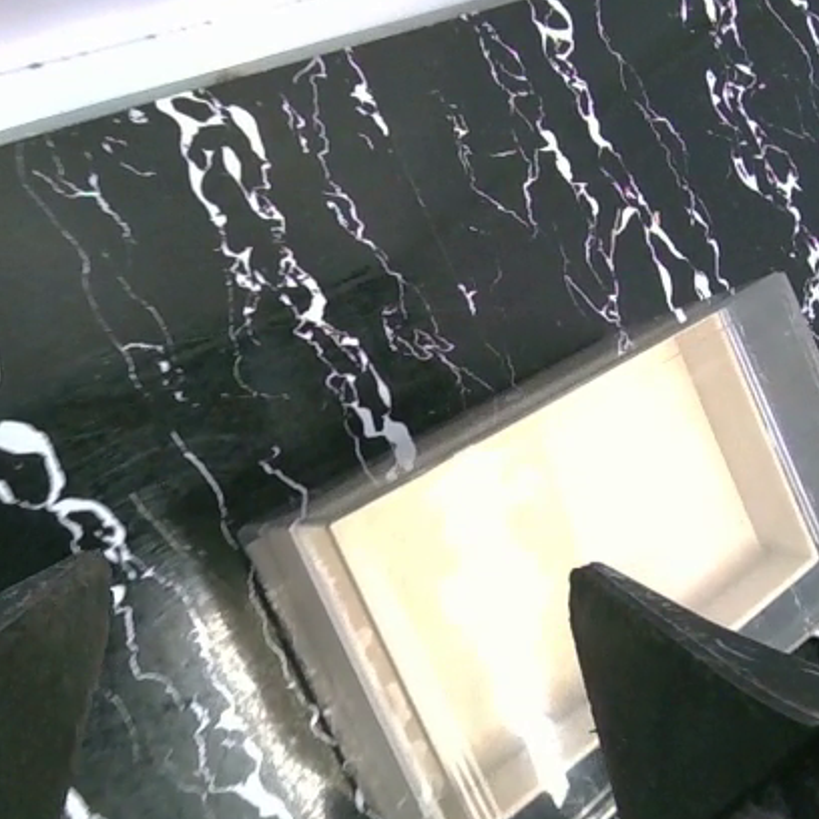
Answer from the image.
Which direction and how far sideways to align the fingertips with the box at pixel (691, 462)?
158 mm to the right
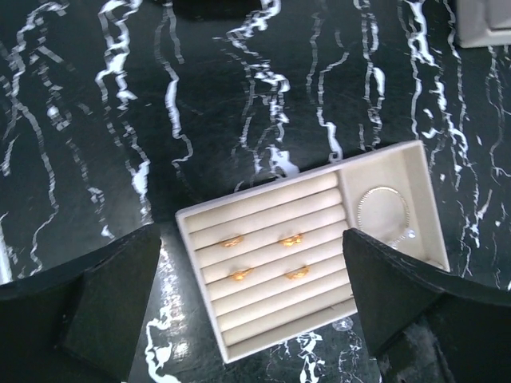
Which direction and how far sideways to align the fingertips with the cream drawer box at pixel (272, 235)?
16 mm to the right
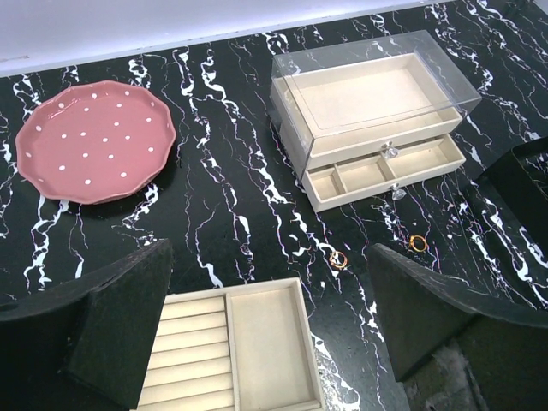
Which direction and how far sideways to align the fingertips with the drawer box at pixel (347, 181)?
99 mm to the right
